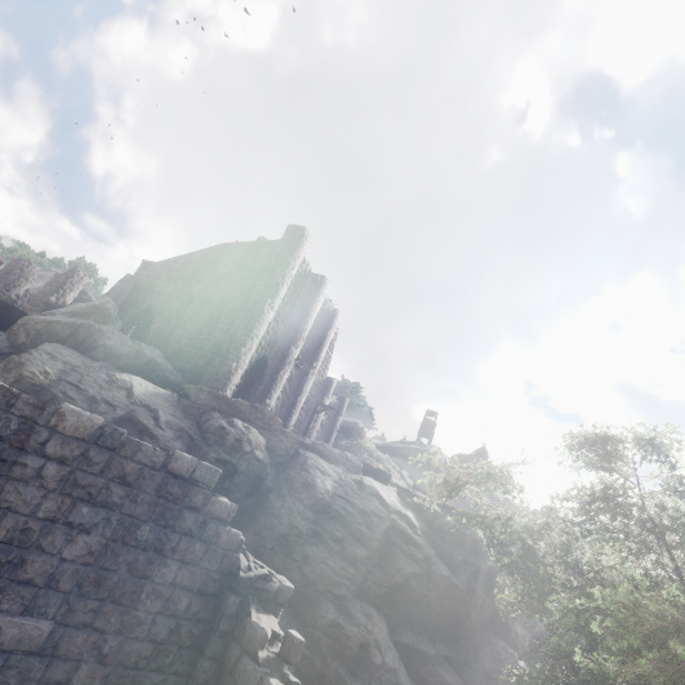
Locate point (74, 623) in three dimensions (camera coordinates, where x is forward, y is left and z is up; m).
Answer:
(7.15, 4.28, -4.50)

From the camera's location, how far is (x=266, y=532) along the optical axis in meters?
15.7

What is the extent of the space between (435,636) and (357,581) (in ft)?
16.4

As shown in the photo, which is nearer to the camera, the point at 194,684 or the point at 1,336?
the point at 194,684

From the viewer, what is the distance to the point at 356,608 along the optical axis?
47.5ft

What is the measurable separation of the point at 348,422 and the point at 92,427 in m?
45.1

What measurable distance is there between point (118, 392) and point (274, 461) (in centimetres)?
661

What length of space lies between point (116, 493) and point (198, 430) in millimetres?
9736

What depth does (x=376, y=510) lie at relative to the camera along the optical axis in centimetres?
1677

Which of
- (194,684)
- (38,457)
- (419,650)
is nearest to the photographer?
(38,457)

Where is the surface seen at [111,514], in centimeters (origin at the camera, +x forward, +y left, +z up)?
(758, 398, -296)

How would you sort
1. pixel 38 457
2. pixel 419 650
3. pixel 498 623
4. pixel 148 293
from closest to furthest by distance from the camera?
pixel 38 457
pixel 419 650
pixel 498 623
pixel 148 293

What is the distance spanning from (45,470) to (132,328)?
69.8 ft

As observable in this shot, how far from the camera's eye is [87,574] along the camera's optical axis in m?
7.32

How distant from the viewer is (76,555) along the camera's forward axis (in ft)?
23.8

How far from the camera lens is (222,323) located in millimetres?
24720

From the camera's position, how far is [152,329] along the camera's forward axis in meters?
25.7

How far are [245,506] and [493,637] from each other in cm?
1193

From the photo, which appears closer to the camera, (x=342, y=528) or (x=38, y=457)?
(x=38, y=457)

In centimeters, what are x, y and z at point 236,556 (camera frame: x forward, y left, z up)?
(888, 215, -439)

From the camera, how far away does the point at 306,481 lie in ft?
53.5

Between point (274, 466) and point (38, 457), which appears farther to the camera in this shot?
point (274, 466)

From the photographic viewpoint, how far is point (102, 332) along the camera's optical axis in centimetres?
1884
